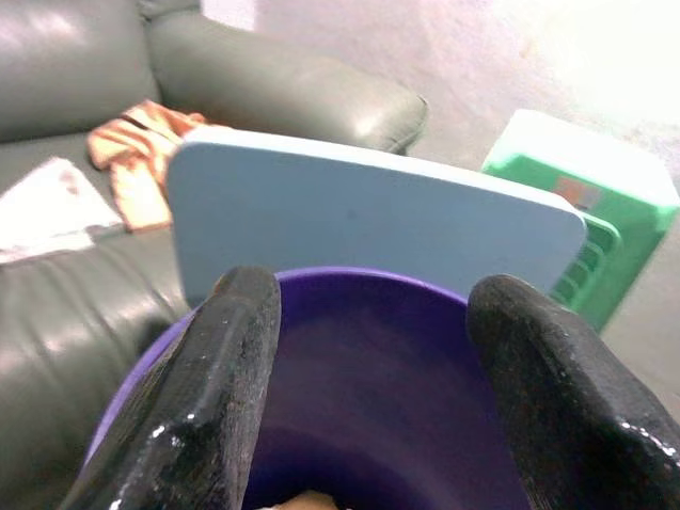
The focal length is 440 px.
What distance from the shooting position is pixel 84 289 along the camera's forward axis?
444 millimetres

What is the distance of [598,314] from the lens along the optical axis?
0.666m

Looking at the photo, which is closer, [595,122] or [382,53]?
[595,122]

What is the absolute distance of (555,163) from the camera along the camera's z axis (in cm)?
61.4

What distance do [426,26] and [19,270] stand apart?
94.3cm

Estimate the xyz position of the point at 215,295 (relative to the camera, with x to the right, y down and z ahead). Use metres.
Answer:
(-0.025, 0.008, 0.086)

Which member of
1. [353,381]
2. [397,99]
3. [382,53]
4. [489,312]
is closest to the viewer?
[489,312]

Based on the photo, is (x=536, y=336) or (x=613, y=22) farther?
(x=613, y=22)

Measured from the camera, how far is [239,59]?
81.0 cm

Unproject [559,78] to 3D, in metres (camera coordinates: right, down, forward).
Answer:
(0.445, -0.358, 0.870)

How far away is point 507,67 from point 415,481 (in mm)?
861

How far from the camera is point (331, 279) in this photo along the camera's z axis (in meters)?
0.304

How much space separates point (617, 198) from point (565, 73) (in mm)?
397

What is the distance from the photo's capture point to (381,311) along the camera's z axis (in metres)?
0.327

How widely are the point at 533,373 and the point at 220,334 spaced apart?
5.1 centimetres

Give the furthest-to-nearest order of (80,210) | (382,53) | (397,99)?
(382,53), (397,99), (80,210)

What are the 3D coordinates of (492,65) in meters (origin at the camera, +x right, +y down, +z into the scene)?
(0.333, -0.414, 0.940)

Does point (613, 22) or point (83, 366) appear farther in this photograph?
point (613, 22)

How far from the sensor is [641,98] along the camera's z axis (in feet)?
2.625

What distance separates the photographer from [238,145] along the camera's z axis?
1.080 feet

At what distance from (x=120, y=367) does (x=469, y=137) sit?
891mm

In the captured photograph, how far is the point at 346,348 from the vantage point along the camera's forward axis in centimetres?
33.9
